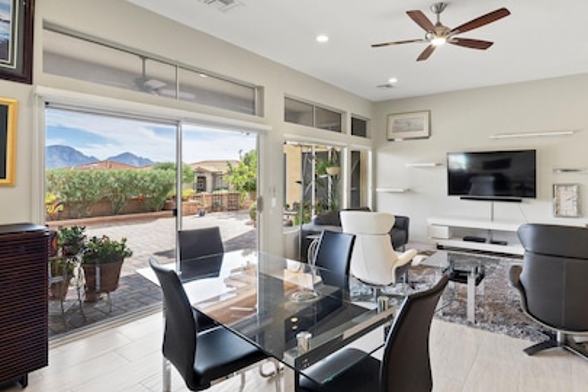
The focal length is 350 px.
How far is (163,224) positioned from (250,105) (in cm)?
191

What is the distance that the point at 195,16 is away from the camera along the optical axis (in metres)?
3.47

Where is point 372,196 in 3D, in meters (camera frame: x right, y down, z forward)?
(1.75, -0.04, 7.36)

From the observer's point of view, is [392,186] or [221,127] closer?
[221,127]

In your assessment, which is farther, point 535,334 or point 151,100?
point 151,100

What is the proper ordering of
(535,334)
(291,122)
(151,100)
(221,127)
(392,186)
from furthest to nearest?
(392,186)
(291,122)
(221,127)
(151,100)
(535,334)

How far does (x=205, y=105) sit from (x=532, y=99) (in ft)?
17.4

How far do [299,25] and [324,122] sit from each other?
2611 mm

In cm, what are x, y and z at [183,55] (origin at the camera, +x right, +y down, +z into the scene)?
(-116, -154, 373)

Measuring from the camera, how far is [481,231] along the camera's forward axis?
19.8 feet

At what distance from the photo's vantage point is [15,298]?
101 inches

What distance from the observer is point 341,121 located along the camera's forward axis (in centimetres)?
650

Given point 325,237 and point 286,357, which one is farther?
point 325,237

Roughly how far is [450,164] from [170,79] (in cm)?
492

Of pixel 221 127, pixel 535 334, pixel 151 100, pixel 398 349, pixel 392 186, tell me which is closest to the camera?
pixel 398 349

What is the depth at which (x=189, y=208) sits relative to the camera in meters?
4.01

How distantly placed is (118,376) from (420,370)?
2.18m

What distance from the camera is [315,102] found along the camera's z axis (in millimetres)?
5684

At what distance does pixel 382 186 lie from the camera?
7302 mm

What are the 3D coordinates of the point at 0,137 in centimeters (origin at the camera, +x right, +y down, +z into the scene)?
(-206, -45, 269)

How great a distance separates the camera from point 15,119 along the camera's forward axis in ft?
8.98

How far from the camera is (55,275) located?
324 centimetres

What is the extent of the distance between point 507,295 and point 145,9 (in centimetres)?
491
